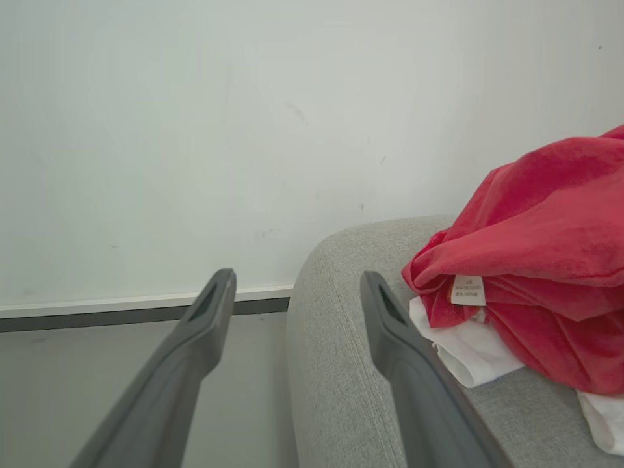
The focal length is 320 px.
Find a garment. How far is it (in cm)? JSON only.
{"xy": [584, 229], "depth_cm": 12.4}
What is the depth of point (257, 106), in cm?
49.5
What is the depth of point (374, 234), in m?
0.351
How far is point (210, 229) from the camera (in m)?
0.597
